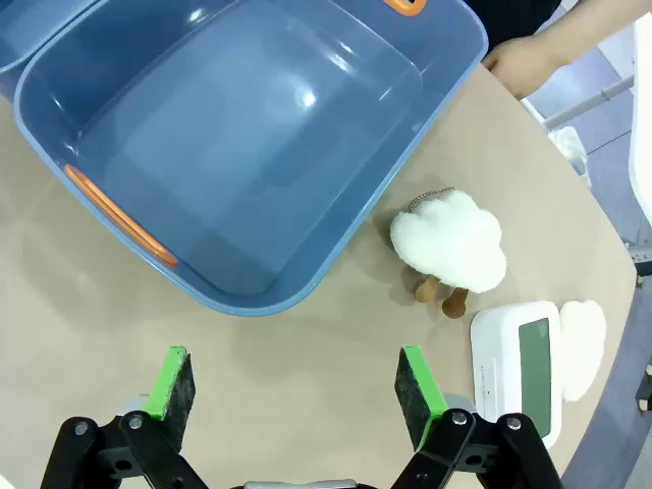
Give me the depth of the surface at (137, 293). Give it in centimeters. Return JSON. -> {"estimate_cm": 23}
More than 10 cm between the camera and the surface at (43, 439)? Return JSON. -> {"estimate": true}
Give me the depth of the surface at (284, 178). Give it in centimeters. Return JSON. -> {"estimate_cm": 26}
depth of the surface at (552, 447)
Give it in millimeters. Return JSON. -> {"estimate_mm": 307}
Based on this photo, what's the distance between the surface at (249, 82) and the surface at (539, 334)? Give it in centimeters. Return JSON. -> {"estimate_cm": 31}
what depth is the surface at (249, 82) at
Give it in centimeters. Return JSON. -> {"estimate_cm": 26}
